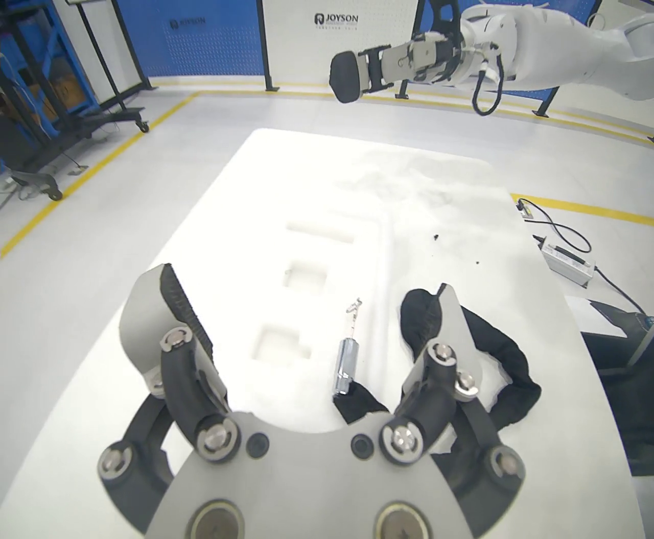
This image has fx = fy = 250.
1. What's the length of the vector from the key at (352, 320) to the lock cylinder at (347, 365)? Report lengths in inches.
2.1
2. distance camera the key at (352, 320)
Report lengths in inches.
10.1
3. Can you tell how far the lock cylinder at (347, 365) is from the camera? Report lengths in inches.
8.5
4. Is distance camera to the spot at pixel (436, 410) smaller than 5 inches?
Yes.
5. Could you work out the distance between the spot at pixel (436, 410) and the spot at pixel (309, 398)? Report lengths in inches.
6.3
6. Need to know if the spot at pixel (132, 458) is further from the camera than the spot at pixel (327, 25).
No.
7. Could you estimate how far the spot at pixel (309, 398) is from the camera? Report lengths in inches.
8.2
